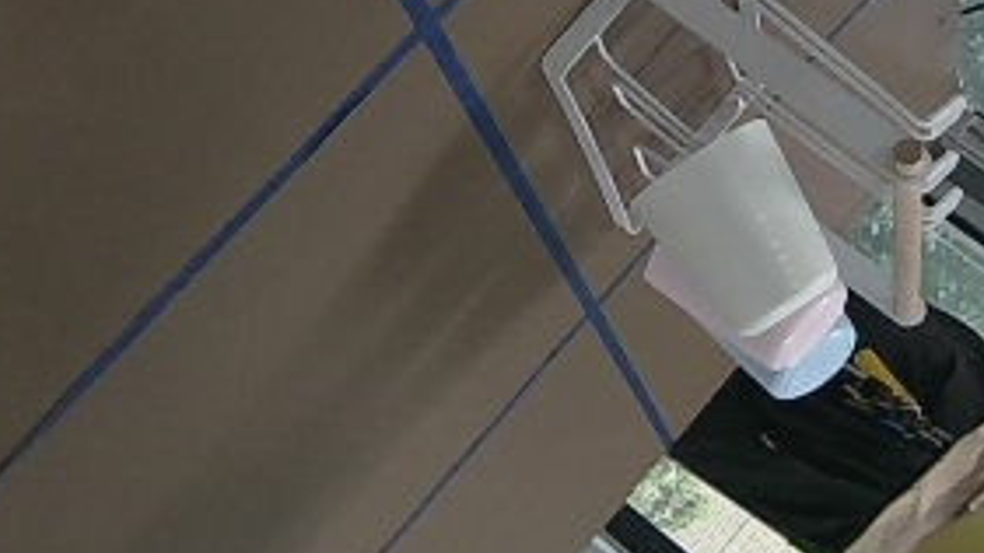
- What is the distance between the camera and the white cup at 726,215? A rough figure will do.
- 73 cm
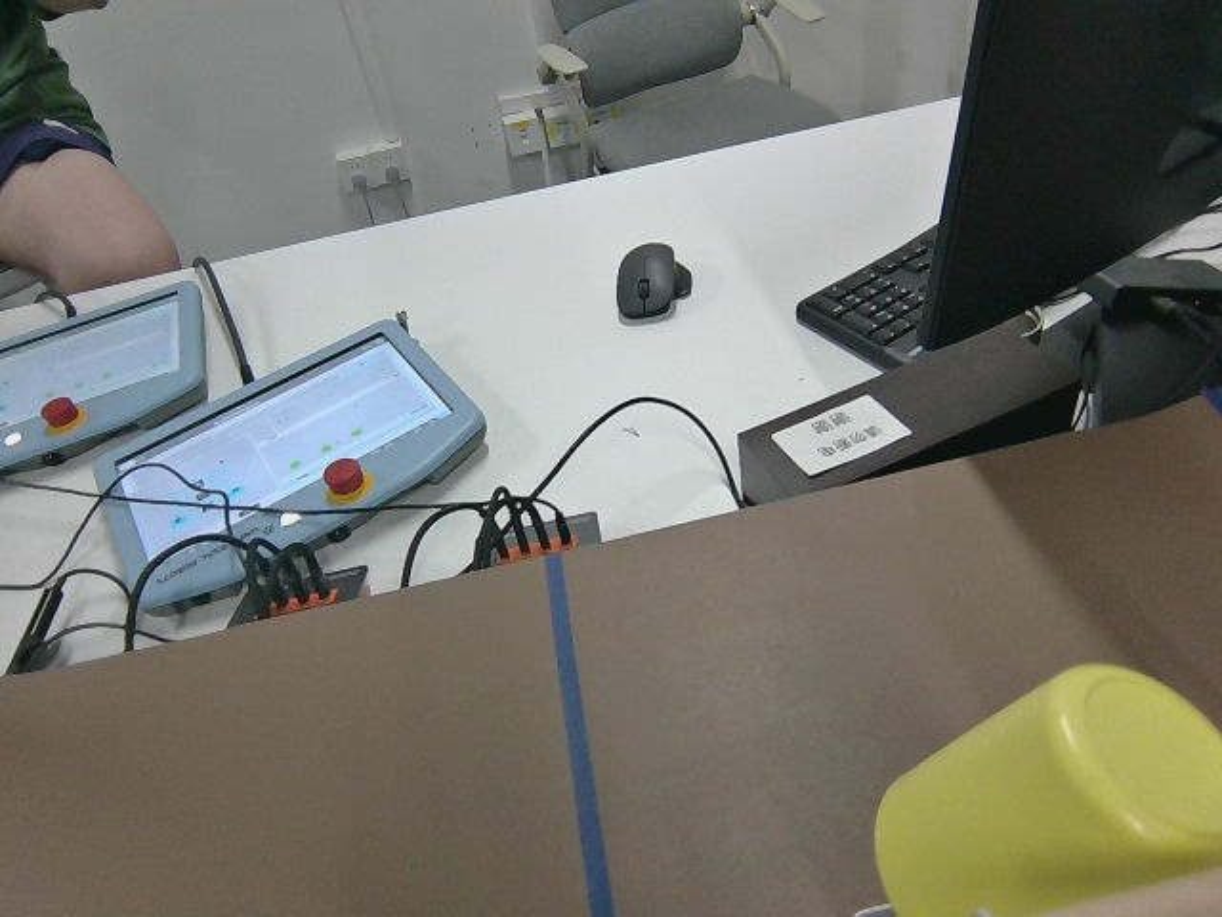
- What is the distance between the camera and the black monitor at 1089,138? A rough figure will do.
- 49 cm
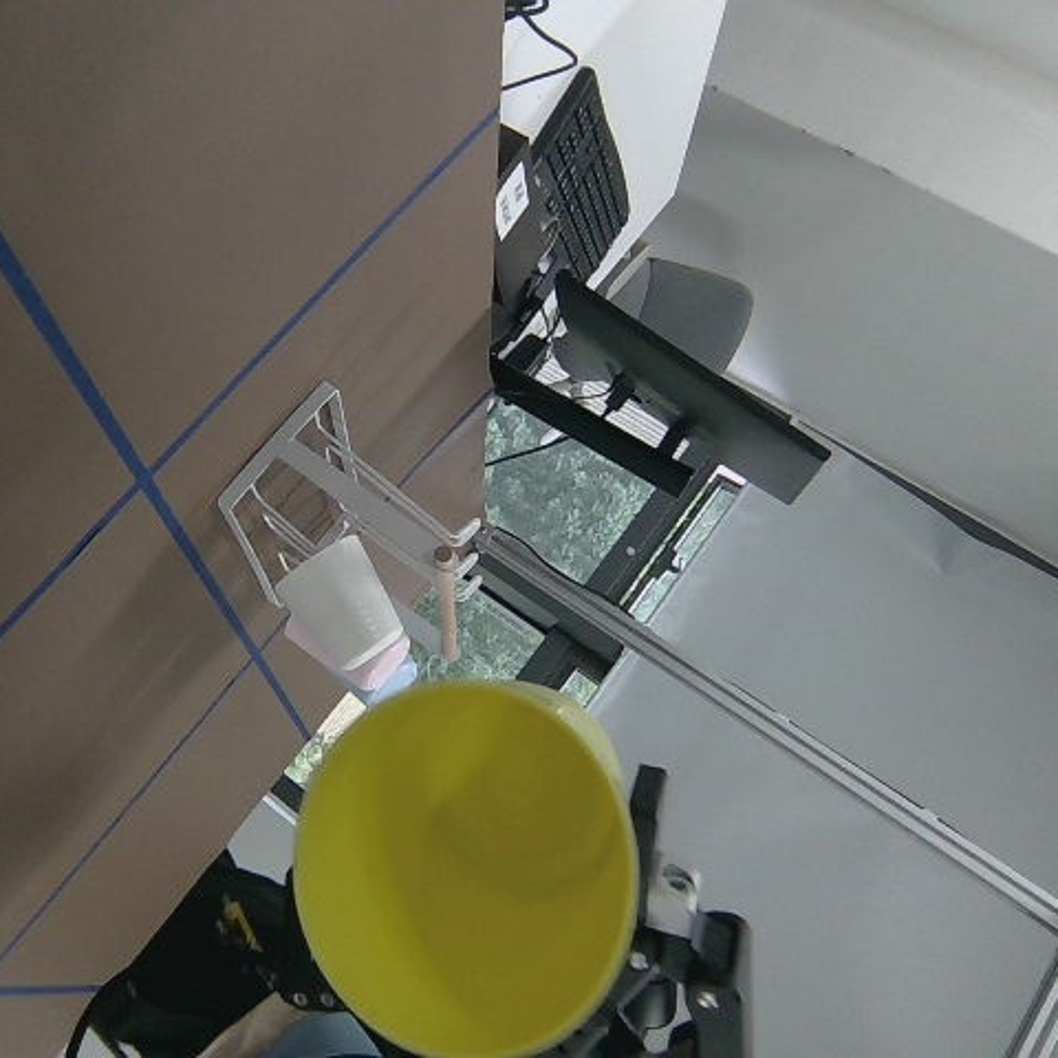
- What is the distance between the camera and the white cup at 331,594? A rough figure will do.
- 75 cm
